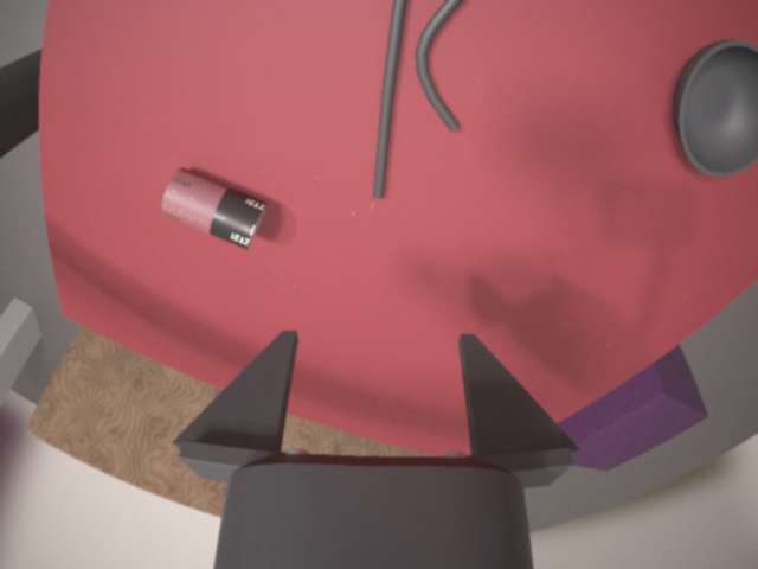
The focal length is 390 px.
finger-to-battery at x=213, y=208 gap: 14.4 cm
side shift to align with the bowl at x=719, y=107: 20.7 cm right
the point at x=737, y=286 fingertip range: 35.5 cm
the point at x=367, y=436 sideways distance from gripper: 1.6 cm left
